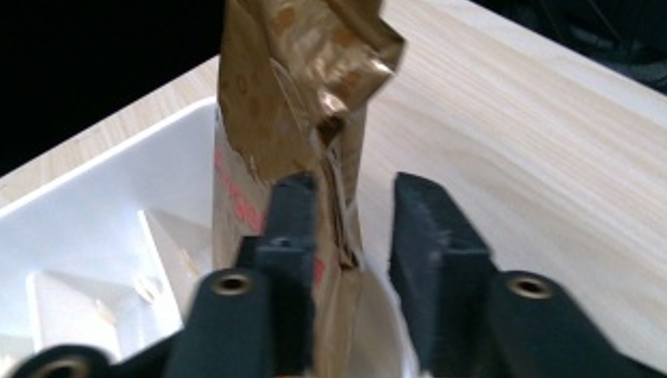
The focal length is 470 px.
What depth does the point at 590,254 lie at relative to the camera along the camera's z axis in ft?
0.74

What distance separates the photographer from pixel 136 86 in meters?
0.73

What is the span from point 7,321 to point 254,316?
0.696 feet

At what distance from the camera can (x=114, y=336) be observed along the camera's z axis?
9.20 inches

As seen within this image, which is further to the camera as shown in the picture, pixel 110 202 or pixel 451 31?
pixel 451 31

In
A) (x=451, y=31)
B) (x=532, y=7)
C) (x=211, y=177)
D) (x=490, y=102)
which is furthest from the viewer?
(x=532, y=7)

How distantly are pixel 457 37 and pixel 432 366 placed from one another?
30.0 centimetres

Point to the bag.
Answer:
[294, 134]

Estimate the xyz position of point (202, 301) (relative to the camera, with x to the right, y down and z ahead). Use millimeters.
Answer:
(-19, 16, 65)

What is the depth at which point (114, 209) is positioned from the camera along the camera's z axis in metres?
0.21

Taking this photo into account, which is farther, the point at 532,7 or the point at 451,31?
the point at 532,7

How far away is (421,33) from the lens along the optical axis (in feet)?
1.14

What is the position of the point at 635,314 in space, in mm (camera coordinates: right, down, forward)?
(129, 53, 207)

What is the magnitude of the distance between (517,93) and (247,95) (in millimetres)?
230

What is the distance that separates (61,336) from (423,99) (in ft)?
0.79

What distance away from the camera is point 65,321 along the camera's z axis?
20.4cm

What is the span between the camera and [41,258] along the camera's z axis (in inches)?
7.94

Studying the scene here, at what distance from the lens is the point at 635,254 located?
0.22 metres
